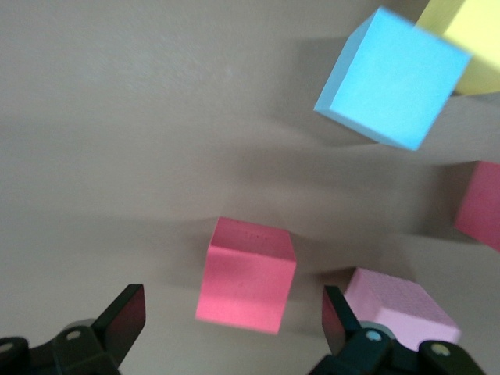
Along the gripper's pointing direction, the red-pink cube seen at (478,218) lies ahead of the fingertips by 73 millimeters.
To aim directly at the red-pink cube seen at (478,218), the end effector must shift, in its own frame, up.
